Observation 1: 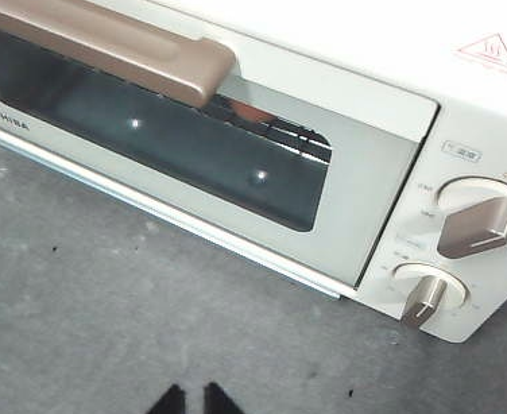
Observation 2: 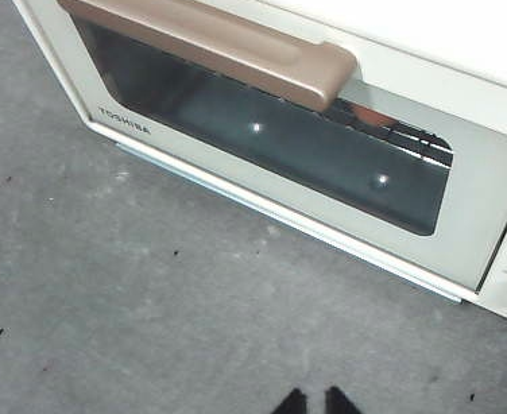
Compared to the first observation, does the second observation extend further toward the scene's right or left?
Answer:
left
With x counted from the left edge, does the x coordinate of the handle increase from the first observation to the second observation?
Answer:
yes
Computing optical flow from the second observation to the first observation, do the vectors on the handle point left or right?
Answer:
left
